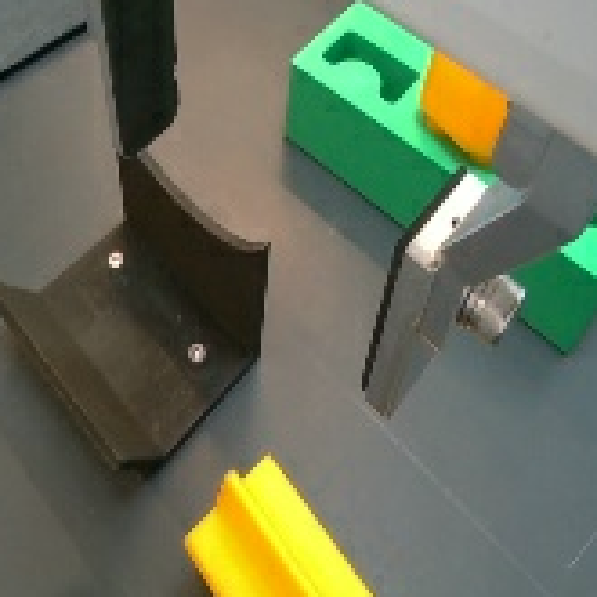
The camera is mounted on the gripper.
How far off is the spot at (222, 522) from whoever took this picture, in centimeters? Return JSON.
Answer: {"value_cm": 25.0}
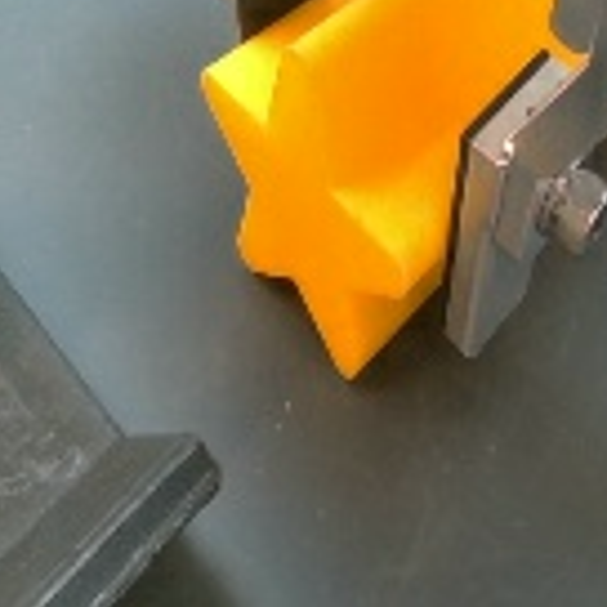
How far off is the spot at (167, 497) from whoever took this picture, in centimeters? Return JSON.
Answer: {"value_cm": 9.1}
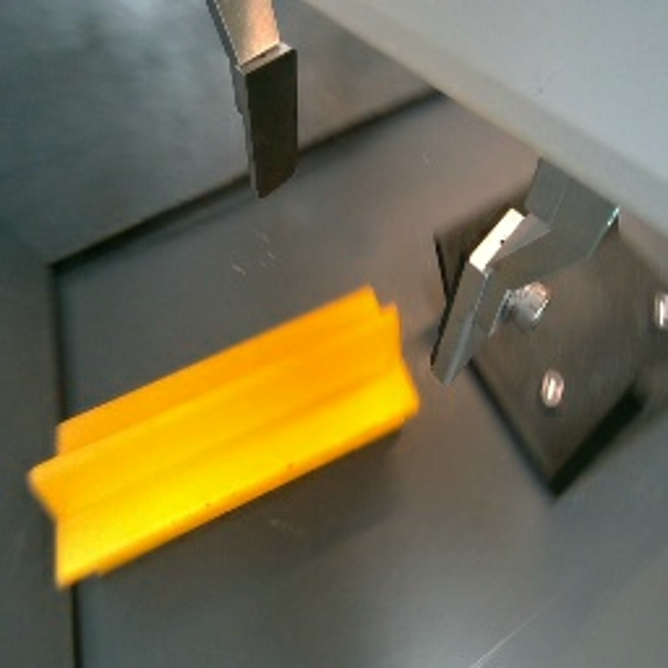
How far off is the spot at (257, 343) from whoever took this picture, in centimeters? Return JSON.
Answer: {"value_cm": 19.0}
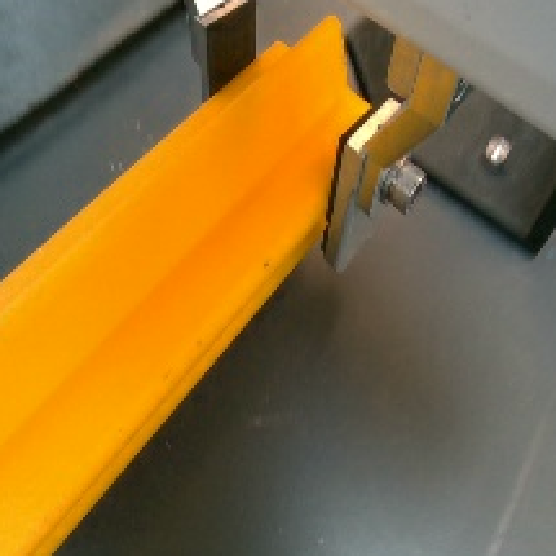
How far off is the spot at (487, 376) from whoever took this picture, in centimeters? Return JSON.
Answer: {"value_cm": 15.5}
